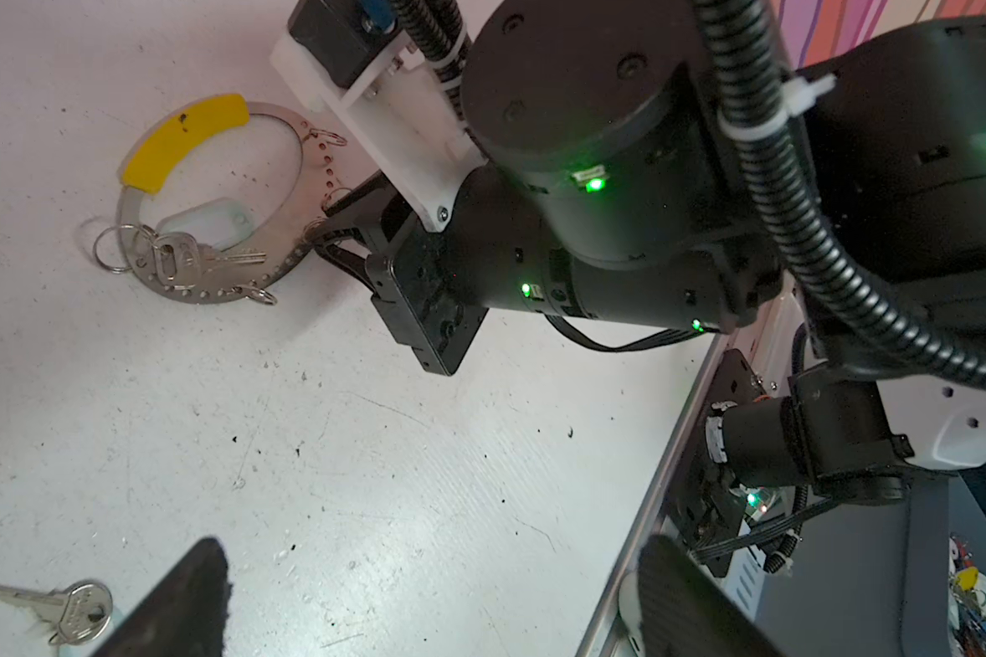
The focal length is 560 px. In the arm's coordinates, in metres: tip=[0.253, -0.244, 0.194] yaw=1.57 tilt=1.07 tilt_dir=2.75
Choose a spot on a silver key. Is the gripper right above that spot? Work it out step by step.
Silver key: at (74, 608)
Going straight down, the gripper lands at: (169, 569)
Error right in the image ≈ -0.031 m
Error up in the image ≈ -0.011 m
Image right, in the arm's axes = (cos(yaw), sin(yaw)) = (cos(1.57), sin(1.57)) = (0.001, 1.000)
Image up, in the arm's axes = (-sin(yaw), cos(yaw)) = (-1.000, 0.001)
Move = error right × image right + error up × image up = -0.031 × (0.001, 1.000) + (-0.011) × (-1.000, 0.001) = (0.011, -0.031) m
New position = tip + move = (0.253, -0.244) + (0.011, -0.031) = (0.264, -0.275) m
Length of the move = √(0.011² + (-0.031)²) = 0.033 m
Lined up (within 0.02 m)? 0.033 ≥ 0.02, so no
